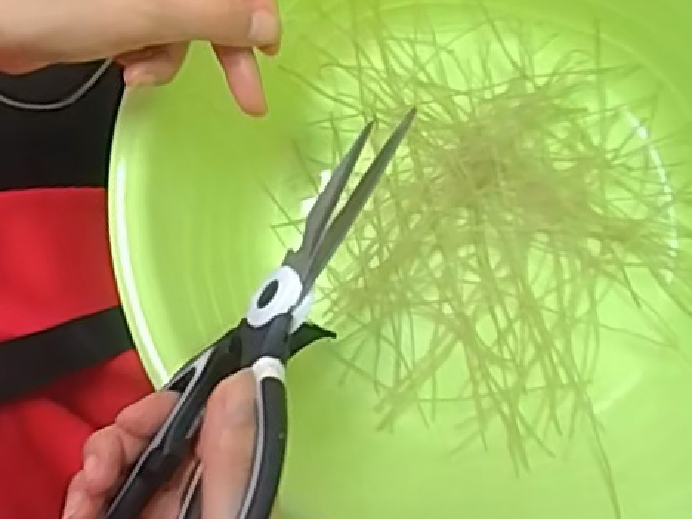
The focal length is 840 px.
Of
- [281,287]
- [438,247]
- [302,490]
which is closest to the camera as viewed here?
[281,287]

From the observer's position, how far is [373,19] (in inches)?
18.77

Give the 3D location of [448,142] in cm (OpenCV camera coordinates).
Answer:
(5.9, -6.7, 47.7)

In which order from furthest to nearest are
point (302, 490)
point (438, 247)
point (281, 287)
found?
1. point (438, 247)
2. point (302, 490)
3. point (281, 287)

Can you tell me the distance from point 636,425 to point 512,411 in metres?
0.066

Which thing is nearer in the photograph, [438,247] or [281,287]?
[281,287]

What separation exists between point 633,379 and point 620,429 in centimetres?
3.4

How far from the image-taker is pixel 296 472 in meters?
0.384

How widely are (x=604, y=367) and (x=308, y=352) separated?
6.77 inches

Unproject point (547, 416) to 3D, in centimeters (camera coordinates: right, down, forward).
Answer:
(11.4, 8.8, 47.5)

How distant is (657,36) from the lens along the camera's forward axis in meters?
0.464

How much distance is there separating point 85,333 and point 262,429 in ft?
0.800

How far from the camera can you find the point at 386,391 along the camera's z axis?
478mm

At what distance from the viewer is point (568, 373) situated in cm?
47.7

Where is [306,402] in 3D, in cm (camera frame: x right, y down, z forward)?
(-2.0, 7.4, 43.6)

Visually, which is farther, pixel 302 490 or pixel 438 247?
pixel 438 247

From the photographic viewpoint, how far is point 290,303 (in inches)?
11.24

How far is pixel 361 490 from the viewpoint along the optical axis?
0.398 meters

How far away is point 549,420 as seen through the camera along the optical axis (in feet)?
1.556

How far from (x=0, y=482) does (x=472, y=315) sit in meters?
0.256

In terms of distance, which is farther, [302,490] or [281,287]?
[302,490]

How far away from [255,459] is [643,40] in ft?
1.151

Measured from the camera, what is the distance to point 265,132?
1.562 ft
